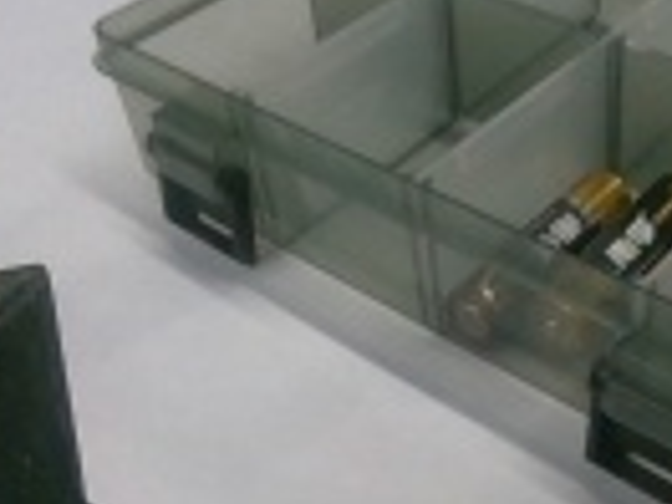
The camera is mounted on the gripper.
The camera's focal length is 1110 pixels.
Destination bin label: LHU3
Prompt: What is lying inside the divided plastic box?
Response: Batteries

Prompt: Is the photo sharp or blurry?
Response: It is rather blurry, with soft edges and little fine detail.

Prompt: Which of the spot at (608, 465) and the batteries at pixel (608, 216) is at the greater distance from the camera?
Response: the batteries at pixel (608, 216)

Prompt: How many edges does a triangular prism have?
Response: A triangular prism has nine edges.

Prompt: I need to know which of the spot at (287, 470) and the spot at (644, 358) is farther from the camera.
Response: the spot at (287, 470)

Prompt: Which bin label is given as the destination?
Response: The destination bin label is LHU3.

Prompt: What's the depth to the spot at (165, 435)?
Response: 22.2cm

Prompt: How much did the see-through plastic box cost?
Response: I can't tell what it cost from a photo.

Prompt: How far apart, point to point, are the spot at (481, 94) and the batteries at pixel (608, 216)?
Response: 5.7cm

